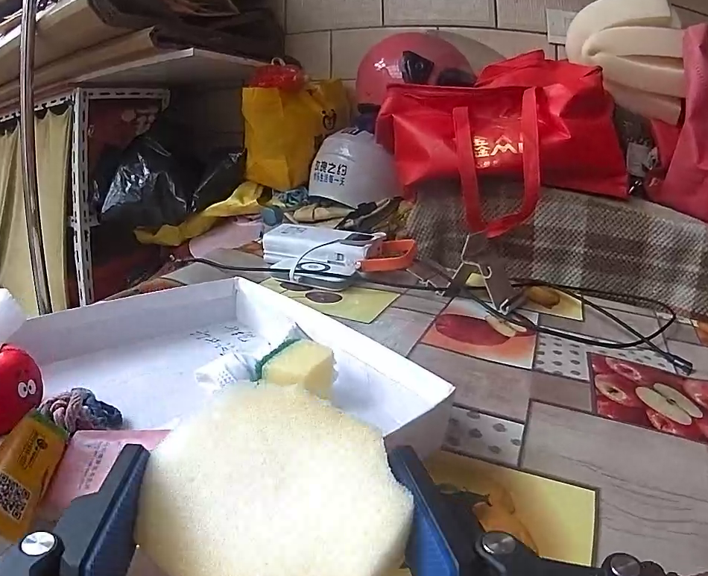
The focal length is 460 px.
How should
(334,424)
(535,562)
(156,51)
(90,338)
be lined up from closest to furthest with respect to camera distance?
1. (535,562)
2. (334,424)
3. (90,338)
4. (156,51)

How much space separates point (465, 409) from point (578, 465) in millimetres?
91

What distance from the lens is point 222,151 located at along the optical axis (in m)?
0.97

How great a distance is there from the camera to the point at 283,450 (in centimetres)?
10.3

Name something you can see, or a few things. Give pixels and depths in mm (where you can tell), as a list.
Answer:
- yellow packet [10,485]: 129 mm
- tray [423,403]

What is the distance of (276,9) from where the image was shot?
42.37 inches

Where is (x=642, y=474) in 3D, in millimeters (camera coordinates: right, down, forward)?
(193, 110, 237)

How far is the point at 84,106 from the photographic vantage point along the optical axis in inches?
34.59

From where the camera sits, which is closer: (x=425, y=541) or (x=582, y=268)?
(x=425, y=541)

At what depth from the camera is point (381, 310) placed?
0.47 m

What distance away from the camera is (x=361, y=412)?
0.936 ft

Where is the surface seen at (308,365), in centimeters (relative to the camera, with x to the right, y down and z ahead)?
(-2.2, 3.8, 22.7)

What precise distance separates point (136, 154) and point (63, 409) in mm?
921

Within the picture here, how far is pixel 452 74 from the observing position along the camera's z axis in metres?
0.78

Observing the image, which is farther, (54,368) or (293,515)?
(54,368)

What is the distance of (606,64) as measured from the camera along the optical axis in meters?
0.62

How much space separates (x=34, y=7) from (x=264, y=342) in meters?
0.84

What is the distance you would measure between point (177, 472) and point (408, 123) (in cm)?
70.3
